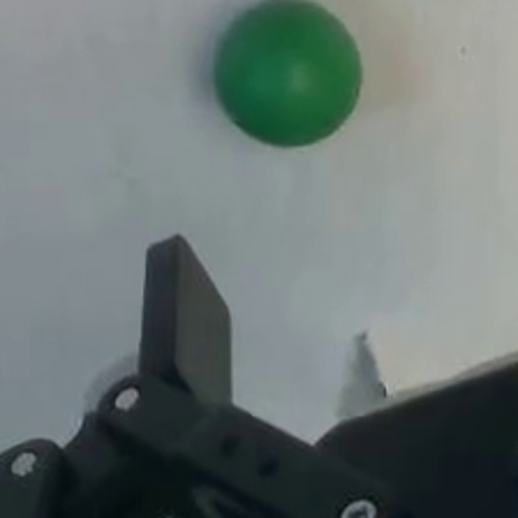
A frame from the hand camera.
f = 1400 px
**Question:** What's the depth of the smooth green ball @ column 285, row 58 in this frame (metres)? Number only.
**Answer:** 0.405

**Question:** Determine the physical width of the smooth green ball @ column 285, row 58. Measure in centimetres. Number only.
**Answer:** 4.2

